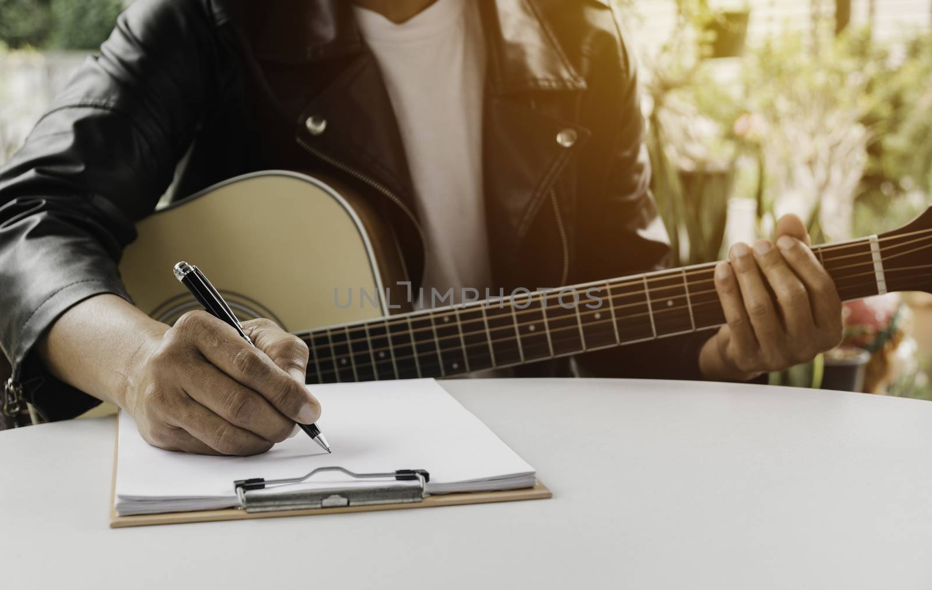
Operator: From this vantage point, how far off is pixel (758, 316)?
a) 37.3 inches b) 65.1 inches
Robot: a
Operator: From this vantage point, how far off is the clipboard?
a) 17.1 inches b) 11.6 inches c) 37.3 inches d) 25.3 inches
Robot: d
Operator: From this vantage point, how far off is pixel (861, 262)?
a) 36.9 inches b) 19.4 inches
Robot: a
Operator: From this vantage point, how far off is the metal clipboard clip?
a) 25.3 inches b) 46.8 inches c) 86.3 inches
Robot: a
Operator: From this vantage point, how far off is pixel (181, 344)?
a) 62.1 inches b) 28.4 inches c) 135.9 inches d) 13.0 inches
Robot: b
